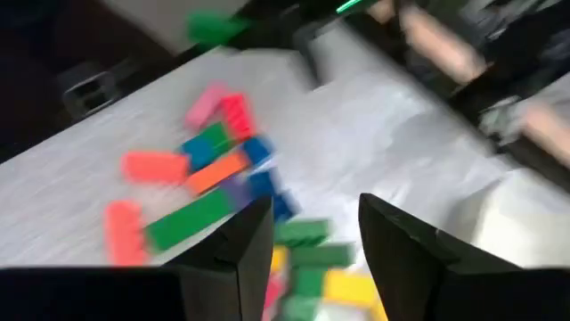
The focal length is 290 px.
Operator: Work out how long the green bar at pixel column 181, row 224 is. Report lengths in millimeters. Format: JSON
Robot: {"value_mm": 90}
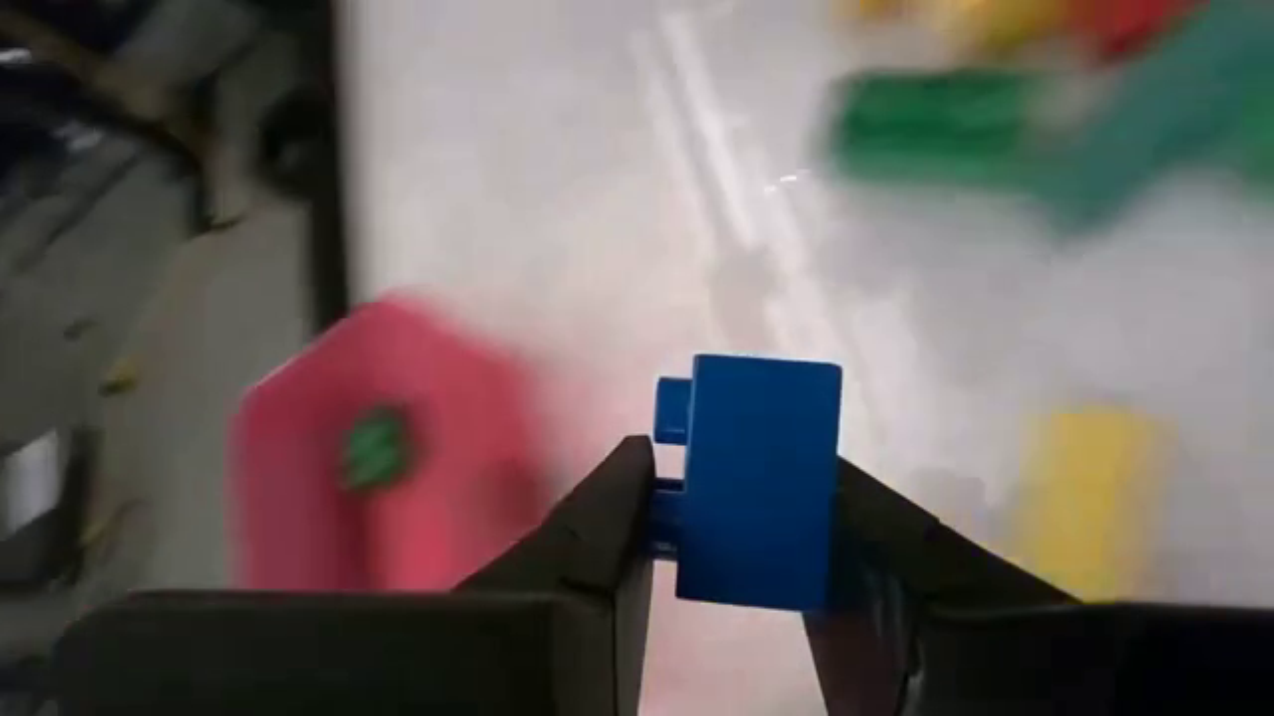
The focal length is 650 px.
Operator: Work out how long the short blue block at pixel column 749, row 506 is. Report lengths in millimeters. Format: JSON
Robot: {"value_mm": 31}
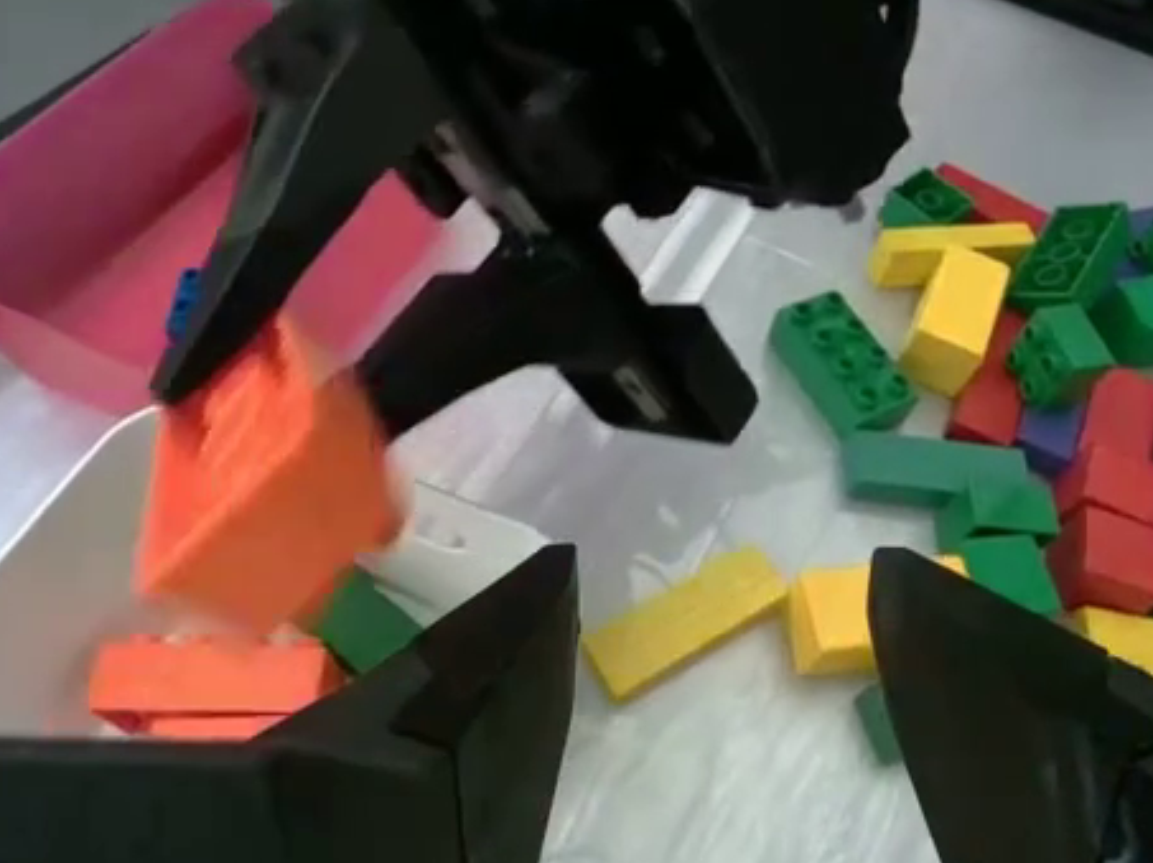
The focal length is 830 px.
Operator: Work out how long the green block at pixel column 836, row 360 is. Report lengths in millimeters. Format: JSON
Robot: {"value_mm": 68}
